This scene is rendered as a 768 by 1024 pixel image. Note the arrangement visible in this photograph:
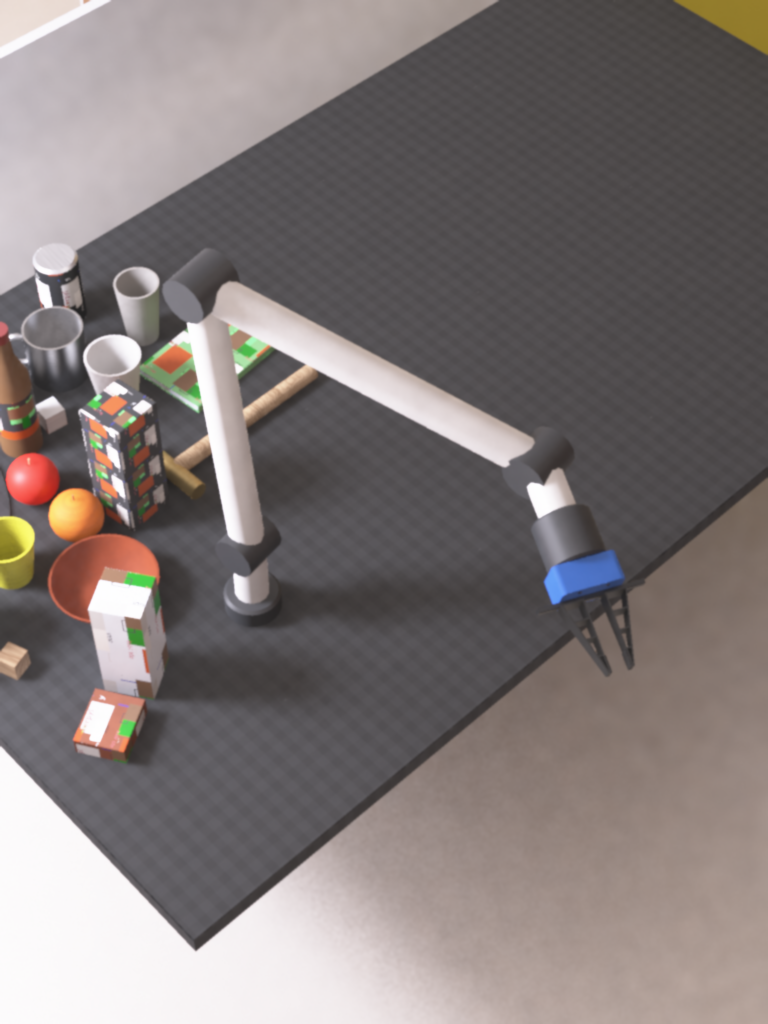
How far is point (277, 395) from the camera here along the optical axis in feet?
8.76

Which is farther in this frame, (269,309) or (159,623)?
(159,623)

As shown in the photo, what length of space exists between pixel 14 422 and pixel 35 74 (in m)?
0.63

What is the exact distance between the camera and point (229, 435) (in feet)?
7.14

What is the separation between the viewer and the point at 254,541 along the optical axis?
2.32 m

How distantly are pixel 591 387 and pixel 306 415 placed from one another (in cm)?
42.5

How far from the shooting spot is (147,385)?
271.3 cm

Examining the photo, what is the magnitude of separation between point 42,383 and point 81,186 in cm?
52.5

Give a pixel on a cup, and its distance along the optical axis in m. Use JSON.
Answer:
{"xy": [113, 362], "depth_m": 2.683}

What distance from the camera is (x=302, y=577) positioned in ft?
8.17

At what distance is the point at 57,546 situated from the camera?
2523mm

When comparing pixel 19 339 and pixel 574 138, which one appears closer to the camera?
pixel 19 339

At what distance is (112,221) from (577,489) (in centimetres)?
106.5

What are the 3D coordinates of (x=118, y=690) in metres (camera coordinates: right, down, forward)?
(-0.344, 0.231, 2.367)

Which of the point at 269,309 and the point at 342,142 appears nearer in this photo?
the point at 269,309

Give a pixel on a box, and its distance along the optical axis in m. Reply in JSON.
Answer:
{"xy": [125, 454], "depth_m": 2.420}

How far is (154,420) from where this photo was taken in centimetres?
243.7

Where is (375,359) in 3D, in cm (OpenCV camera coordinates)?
(-1.0, -17.1, 205.1)

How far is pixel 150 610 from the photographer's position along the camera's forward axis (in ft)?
7.44
